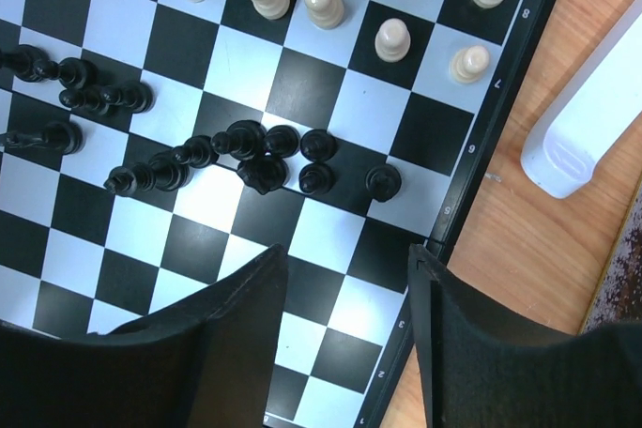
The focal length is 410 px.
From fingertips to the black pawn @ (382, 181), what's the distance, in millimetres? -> 52 mm.
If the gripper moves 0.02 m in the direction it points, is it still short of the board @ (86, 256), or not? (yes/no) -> Yes.
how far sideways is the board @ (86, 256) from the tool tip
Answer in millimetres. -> Left: 143 mm.
